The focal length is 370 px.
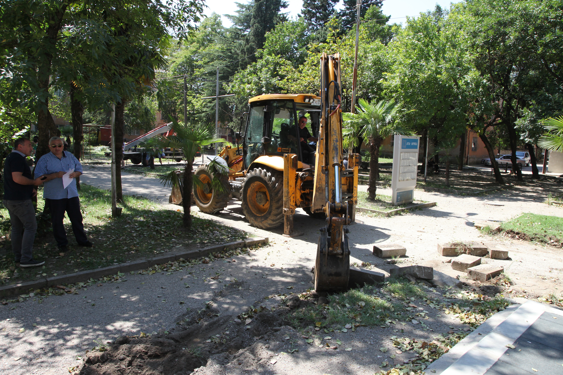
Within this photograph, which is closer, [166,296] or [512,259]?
[166,296]

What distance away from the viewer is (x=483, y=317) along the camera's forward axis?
4.49 metres

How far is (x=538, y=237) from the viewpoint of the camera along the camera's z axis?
834 cm

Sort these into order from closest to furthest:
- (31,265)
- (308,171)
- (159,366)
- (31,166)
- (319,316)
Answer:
(159,366) < (319,316) < (31,265) < (308,171) < (31,166)

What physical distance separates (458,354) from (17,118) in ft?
28.5

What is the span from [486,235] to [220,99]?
1275 inches

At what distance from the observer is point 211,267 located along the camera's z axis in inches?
248

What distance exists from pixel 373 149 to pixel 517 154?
113ft

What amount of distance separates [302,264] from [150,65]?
15.3ft

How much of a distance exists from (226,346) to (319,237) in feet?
11.0

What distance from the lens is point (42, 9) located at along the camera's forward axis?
5250 mm

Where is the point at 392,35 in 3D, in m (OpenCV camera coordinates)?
(12.27, -16.77, 40.44)

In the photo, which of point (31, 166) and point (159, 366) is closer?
point (159, 366)

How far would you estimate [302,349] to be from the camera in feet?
12.4

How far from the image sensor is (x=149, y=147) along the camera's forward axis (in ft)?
24.5

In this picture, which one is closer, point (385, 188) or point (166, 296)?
point (166, 296)

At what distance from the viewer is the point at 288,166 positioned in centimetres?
791

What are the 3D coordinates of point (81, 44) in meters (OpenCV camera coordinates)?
(-3.03, -2.17, 5.55)

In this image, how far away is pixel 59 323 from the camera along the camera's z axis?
428 centimetres

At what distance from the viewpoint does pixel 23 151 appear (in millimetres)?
5539

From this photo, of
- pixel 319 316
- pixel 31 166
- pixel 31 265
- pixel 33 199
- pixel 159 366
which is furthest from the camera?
pixel 31 166

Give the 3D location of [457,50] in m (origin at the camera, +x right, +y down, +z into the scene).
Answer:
(8.37, -6.50, 17.34)

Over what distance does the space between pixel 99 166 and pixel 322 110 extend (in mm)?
22133
